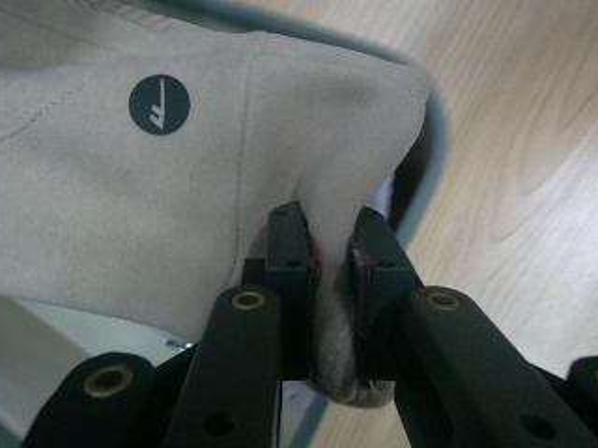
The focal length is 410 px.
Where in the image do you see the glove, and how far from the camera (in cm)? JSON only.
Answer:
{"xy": [75, 176], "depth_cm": 13.8}

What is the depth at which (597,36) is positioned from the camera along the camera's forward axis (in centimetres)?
21.6

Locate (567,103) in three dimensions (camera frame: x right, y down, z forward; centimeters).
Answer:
(13.7, -6.2, 21.2)

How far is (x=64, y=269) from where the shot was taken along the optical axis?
0.422 ft

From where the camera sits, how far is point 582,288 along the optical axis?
19.3 centimetres

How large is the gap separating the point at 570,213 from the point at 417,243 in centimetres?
7.3

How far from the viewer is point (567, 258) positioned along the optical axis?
0.197 meters

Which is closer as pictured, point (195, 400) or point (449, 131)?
point (195, 400)

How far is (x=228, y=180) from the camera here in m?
0.135

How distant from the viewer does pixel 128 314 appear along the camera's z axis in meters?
0.126

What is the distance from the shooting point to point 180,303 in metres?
0.128

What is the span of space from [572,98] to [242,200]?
18.6 cm

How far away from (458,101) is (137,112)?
16.8 centimetres

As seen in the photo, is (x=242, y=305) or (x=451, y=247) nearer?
(x=242, y=305)

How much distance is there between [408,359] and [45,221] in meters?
0.123

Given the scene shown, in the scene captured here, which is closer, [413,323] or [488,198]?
[413,323]

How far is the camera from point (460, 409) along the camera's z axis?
52 millimetres

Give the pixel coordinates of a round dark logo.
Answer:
(159, 105)

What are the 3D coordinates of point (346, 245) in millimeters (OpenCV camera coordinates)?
(11, 5, 93)
